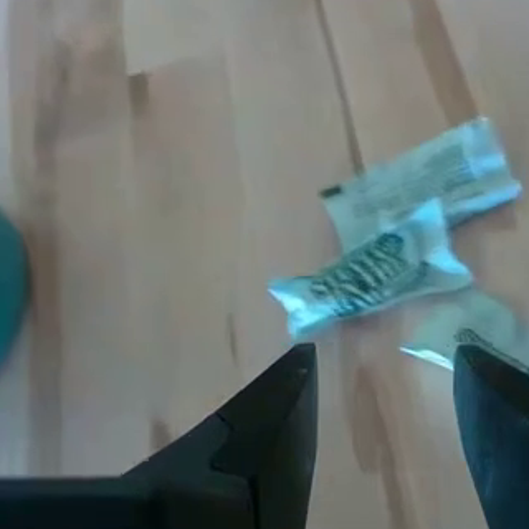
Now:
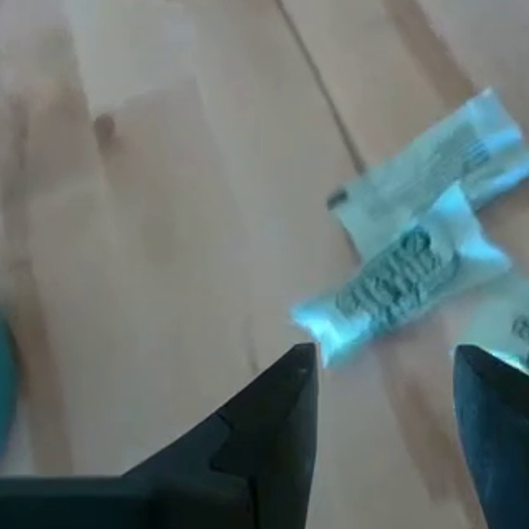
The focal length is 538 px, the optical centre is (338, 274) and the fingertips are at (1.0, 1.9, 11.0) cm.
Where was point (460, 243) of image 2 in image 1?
[429, 252]
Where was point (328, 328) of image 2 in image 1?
[299, 306]
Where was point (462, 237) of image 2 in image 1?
[431, 247]
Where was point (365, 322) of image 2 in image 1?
[332, 306]
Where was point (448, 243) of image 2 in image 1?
[418, 251]
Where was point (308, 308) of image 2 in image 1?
[284, 285]
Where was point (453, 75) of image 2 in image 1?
[462, 97]
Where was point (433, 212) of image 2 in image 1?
[411, 220]
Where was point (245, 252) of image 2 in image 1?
[240, 225]
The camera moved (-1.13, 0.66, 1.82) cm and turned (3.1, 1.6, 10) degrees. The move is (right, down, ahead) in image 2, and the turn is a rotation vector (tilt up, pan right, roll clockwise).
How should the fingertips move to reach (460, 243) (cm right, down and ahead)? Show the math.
Same point in image 1: (429, 252)
Lens distortion: small
With the camera's turn undone = (429, 252) rotated by (-3.1, -1.6, -10) degrees = (411, 267)
Disparity in x = 411 - 460 = -49 px
Pixels from centre = 411 - 338 = 73 px
Depth = (focal length * move right - pixels from centre * move ahead) / disparity = (538 * (-1.13) - 73 * 1.82) / (-49) = (-607.94 - 132.86) / (-49) = -740.8 / (-49) = 15.1 cm
Right of the camera = (x - centre x) * depth / focal length = (460 - 338) * 15.1 / 538 = 3.4 cm
Down from the camera = (y - centre y) * depth / focal length = (243 - 274) * 15.1 / 538 = -0.9 cm
Offset = (right, down, depth) - fingertips = (3.4, -0.9, 15.1) - (1.0, 1.9, 11.0) = (2.4, -2.8, 4.1) cm
Would closing now pinch that exact spot? no
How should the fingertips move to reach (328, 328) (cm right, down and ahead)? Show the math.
Same point in image 1: (299, 306)
Lens distortion: small
With the camera's turn undone = (299, 306) rotated by (-3.1, -1.6, -10) degrees = (292, 343)
Disparity in x = 292 - 328 = -36 px
Pixels from centre = 292 - 338 = -46 px
Depth = (focal length * move right - pixels from centre * move ahead) / disparity = (538 * (-1.13) - (-46) * 1.82) / (-36) = (-607.94 - (-83.72)) / (-36) = -524.22 / (-36) = 14.6 cm
Right of the camera = (x - centre x) * depth / focal length = (328 - 338) * 14.6 / 538 = -0.3 cm
Down from the camera = (y - centre y) * depth / focal length = (328 - 274) * 14.6 / 538 = 1.5 cm
Offset = (right, down, depth) - fingertips = (-0.3, 1.5, 14.6) - (1.0, 1.9, 11.0) = (-1.3, -0.4, 3.6) cm
Would closing now pinch that exact spot? no
